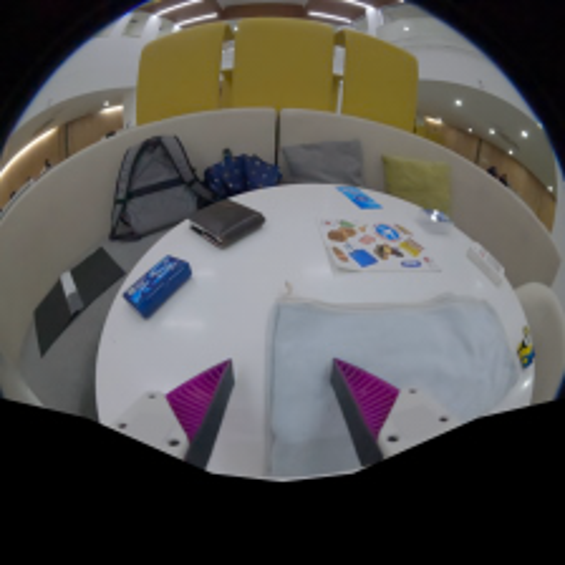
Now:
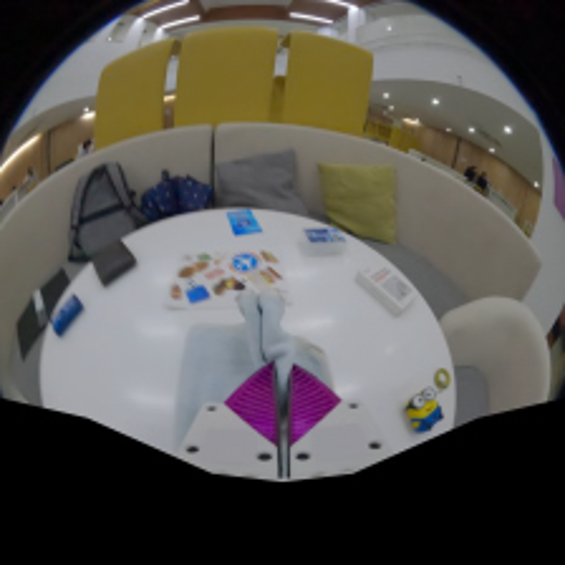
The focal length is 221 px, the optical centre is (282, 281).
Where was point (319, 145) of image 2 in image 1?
[381, 137]
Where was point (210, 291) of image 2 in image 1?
[374, 255]
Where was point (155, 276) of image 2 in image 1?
[298, 237]
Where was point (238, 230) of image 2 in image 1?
[361, 204]
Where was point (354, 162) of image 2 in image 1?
[413, 157]
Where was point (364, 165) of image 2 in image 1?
[422, 160]
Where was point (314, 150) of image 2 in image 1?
[377, 142]
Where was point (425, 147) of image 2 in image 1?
[448, 146]
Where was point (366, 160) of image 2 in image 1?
[424, 156]
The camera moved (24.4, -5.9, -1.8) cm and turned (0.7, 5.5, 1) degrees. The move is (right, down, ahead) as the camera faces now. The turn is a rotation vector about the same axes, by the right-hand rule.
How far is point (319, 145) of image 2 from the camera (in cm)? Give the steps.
Same point in image 1: (381, 137)
Lens distortion: too large to triangulate
Depth ~ 99.6 cm
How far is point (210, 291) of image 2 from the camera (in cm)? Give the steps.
Same point in image 1: (374, 255)
Lens distortion: too large to triangulate
Depth ~ 37.5 cm
